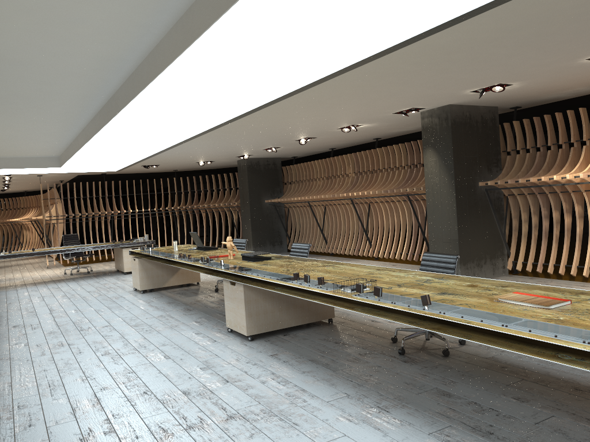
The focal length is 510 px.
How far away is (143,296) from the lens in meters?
8.87

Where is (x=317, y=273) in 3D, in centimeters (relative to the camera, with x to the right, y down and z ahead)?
(21, 58, 489)

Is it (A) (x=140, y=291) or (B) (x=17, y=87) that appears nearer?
(B) (x=17, y=87)

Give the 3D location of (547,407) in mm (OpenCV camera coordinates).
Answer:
(1636, 1267, 3315)

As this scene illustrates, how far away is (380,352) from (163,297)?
4844 mm

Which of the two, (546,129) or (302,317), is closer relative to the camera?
(302,317)

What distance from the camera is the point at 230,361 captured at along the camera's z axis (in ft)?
15.7

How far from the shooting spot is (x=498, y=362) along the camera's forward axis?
167 inches

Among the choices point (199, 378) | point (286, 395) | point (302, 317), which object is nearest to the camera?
point (286, 395)

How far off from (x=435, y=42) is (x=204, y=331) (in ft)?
13.1

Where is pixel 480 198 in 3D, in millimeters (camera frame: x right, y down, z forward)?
(2950, -213, 8135)

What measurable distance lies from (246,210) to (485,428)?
38.9 ft

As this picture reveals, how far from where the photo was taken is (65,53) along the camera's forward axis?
4104 millimetres

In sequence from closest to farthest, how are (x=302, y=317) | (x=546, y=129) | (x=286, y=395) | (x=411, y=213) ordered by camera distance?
(x=286, y=395), (x=302, y=317), (x=411, y=213), (x=546, y=129)

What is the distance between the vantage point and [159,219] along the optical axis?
24.4 metres

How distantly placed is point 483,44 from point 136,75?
3.20 meters

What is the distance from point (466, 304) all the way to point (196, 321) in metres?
4.25

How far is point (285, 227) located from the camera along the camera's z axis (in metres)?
15.0

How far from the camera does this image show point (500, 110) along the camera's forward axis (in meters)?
8.81

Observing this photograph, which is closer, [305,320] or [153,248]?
[305,320]

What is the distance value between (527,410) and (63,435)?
304 cm

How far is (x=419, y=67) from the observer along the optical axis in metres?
5.42

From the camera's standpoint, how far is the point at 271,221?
14.7 m
